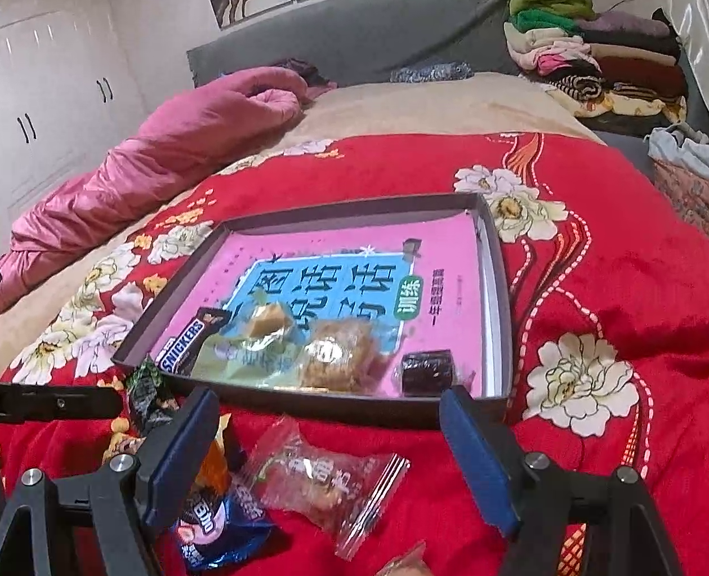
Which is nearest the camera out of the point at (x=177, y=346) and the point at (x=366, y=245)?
the point at (x=177, y=346)
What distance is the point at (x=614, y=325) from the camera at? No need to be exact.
about 19 centimetres
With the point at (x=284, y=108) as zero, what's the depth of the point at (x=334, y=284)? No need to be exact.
about -70 centimetres
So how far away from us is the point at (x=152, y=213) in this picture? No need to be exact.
about 70 centimetres
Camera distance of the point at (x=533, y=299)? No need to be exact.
about 22 centimetres
